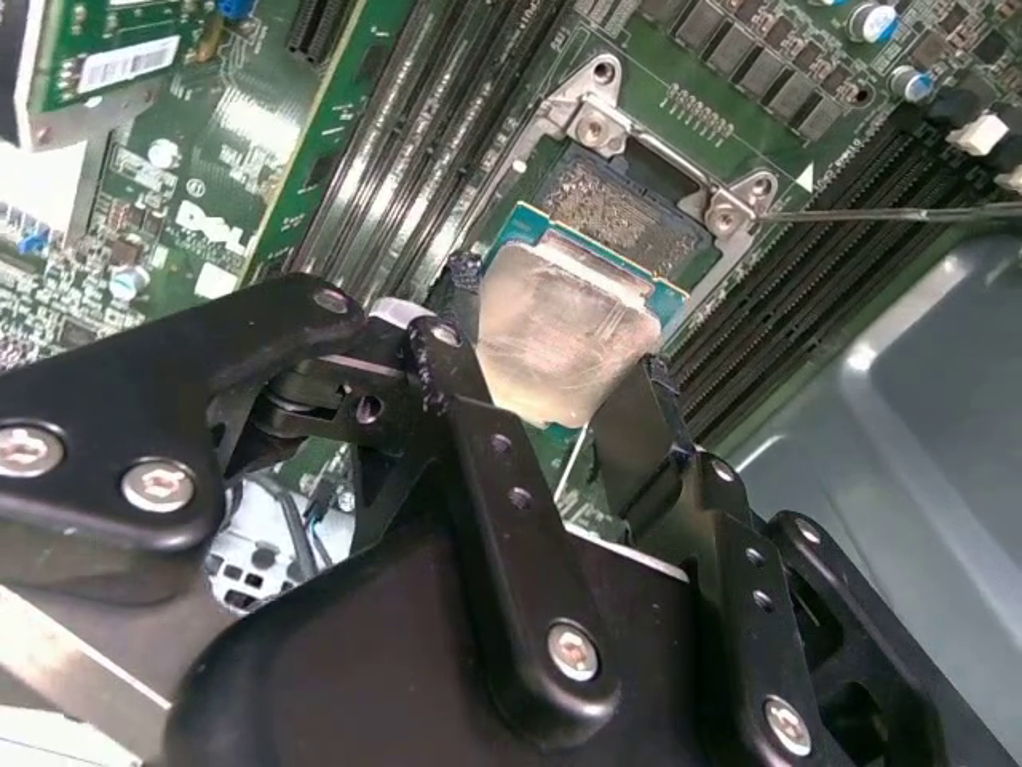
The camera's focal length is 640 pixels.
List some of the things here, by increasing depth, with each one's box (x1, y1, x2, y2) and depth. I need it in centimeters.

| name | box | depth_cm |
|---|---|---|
| white plastic connector | [947, 113, 1009, 157] | 15.4 |
| blue capacitor | [889, 66, 936, 104] | 15.7 |
| white plastic connector | [995, 165, 1022, 195] | 16.3 |
| green motherboard | [0, 0, 1022, 369] | 17.3 |
| blue capacitor | [109, 267, 150, 304] | 19.2 |
| black RAM slot | [672, 107, 996, 446] | 20.0 |

